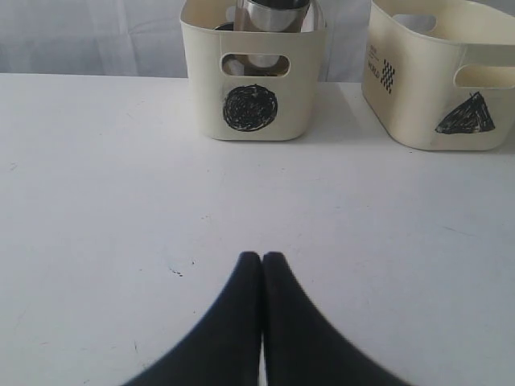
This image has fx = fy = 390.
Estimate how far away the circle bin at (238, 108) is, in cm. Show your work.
Actual size ~ 15.6 cm
Opposite edges: (187, 70), (319, 70)
Size in the image = 319 - 187 = 132 px
Depth = focal length * actual size / size in the image = 390 * 15.6 / 132 = 46.1 cm
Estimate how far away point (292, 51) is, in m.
0.438
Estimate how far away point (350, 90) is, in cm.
67.6
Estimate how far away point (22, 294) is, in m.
0.308
